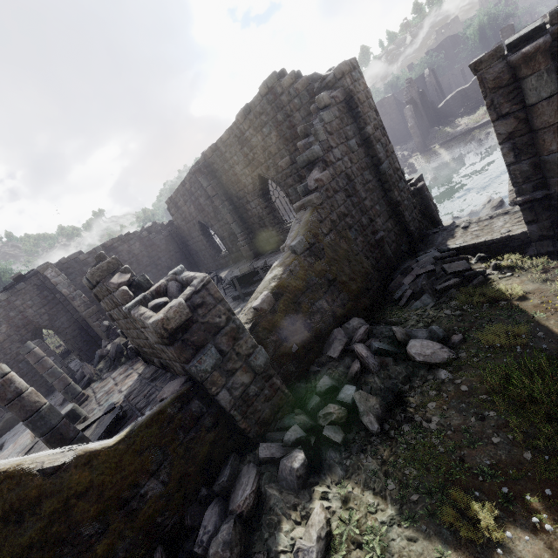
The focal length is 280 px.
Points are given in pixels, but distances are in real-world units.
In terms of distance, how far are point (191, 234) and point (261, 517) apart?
848 inches

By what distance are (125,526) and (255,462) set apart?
2230mm

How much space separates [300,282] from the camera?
24.7 feet

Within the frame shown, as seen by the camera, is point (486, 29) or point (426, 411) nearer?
point (426, 411)

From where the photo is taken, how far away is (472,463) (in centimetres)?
410

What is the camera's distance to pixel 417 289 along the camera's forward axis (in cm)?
903

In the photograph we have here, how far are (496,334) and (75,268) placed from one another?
2470 centimetres

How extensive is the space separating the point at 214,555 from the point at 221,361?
276cm

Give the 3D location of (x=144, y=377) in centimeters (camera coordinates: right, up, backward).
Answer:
(-508, -370, -1052)

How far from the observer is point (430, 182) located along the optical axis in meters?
29.9

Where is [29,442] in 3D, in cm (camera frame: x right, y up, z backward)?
(-960, -628, -1072)

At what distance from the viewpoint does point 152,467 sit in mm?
4828

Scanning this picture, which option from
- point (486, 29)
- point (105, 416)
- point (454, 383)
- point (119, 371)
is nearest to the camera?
point (454, 383)

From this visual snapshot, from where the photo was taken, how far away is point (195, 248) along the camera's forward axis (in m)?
24.4

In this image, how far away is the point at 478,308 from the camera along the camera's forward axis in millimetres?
7145

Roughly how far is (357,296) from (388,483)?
525cm

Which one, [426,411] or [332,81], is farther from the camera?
[332,81]

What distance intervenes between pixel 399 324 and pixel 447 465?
13.8 feet

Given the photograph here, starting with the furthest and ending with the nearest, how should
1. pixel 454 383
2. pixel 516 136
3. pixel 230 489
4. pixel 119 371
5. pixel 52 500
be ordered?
pixel 119 371
pixel 516 136
pixel 454 383
pixel 230 489
pixel 52 500

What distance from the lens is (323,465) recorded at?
16.7ft

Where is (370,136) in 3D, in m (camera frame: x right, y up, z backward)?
(3.31, 5.18, -10.13)

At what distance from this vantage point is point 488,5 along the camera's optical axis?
171 feet

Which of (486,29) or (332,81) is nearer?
(332,81)
